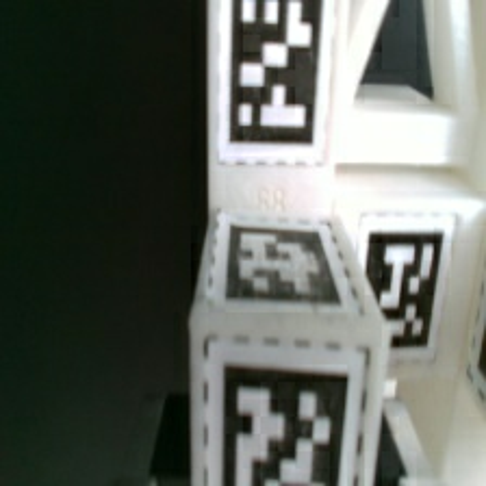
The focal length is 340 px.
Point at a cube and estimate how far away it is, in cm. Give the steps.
Location: (291, 339)
Edges: (192, 349), (387, 349)
Size in the image = 387 − 192 = 195 px
Real size ≈ 3.2 cm
Depth = focal length × real size / size in the image = 340 × 3.2 / 195 = 5.6 cm
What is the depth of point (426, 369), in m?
0.099
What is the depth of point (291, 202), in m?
0.076
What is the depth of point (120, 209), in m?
0.186
